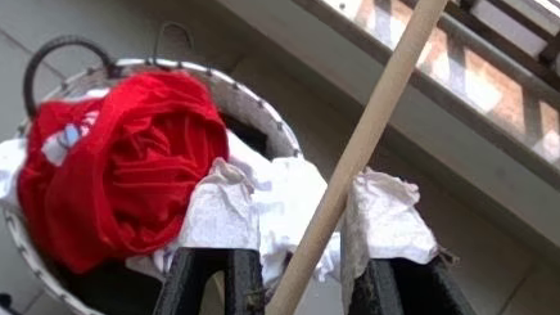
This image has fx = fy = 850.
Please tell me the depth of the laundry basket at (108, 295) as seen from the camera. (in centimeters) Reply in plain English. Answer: The laundry basket at (108, 295) appears at a camera distance of 100.7 centimeters.
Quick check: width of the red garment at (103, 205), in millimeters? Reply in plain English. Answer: For the red garment at (103, 205), the width is 179 millimeters.
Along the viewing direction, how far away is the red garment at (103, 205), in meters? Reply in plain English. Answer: The camera sees the red garment at (103, 205) at a depth of 0.920 meters.
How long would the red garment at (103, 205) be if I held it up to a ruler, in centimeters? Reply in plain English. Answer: The longest measurement of the red garment at (103, 205) is around 25.4 centimeters.
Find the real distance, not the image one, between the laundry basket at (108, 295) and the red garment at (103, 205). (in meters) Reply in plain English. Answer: Taking depth into account, the laundry basket at (108, 295) and the red garment at (103, 205) are 0.136 meters apart.
